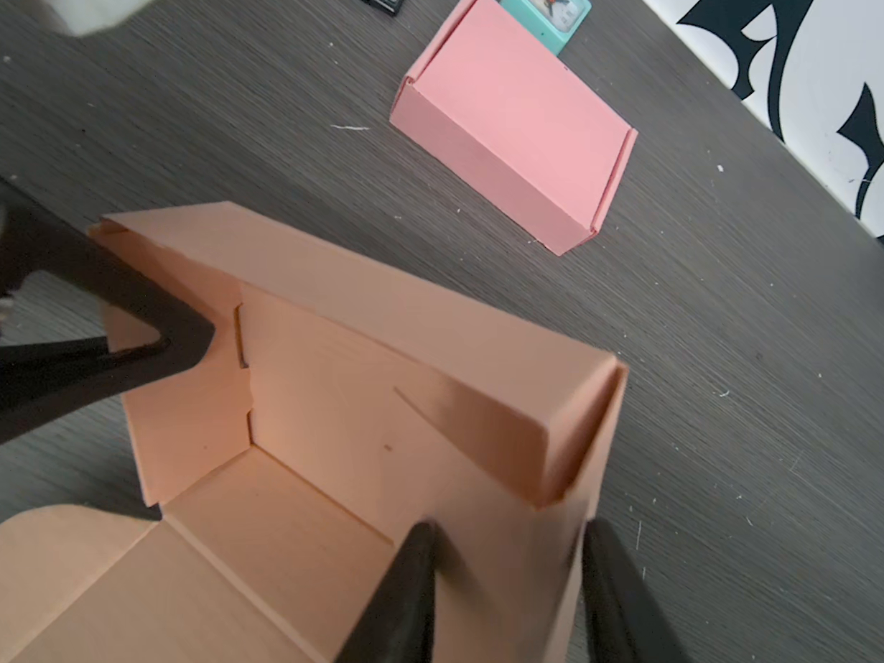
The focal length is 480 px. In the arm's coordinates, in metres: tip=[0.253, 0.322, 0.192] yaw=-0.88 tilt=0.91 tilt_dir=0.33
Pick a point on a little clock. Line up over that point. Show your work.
Little clock: pixel (541, 1)
Where the gripper would land: (507, 544)
Offset right in the image ≈ 0.102 m
Offset up in the image ≈ 0.335 m
Image right, in the arm's axes = (cos(yaw), sin(yaw)) = (cos(-0.88), sin(-0.88)) = (0.637, -0.771)
Image up, in the arm's axes = (-sin(yaw), cos(yaw)) = (0.771, 0.637)
Move = offset right · image right + offset up · image up = 0.102 · (0.637, -0.771) + 0.335 · (0.771, 0.637) = (0.323, 0.135) m
Target = tip + move = (0.253, 0.322) + (0.323, 0.135) = (0.576, 0.457) m
Length of the move = √(0.323² + 0.135²) = 0.350 m
Lined up already (within 0.02 m)? 0.350 ≥ 0.02, so no
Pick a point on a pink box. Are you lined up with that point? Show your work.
Pink box: pixel (494, 106)
Where the gripper would land: (507, 544)
Offset right in the image ≈ 0.055 m (measured in the arm's xy plane; from this camera angle, the point appears left of the landing spot)
Offset up in the image ≈ 0.215 m
Image right, in the arm's axes = (cos(yaw), sin(yaw)) = (cos(-0.88), sin(-0.88)) = (0.637, -0.771)
Image up, in the arm's axes = (-sin(yaw), cos(yaw)) = (0.771, 0.637)
Move = offset right · image right + offset up · image up = 0.055 · (0.637, -0.771) + 0.215 · (0.771, 0.637) = (0.201, 0.095) m
Target = tip + move = (0.253, 0.322) + (0.201, 0.095) = (0.454, 0.417) m
Length of the move = √(0.201² + 0.095²) = 0.222 m
Lined up (within 0.02 m)? 0.222 ≥ 0.02, so no
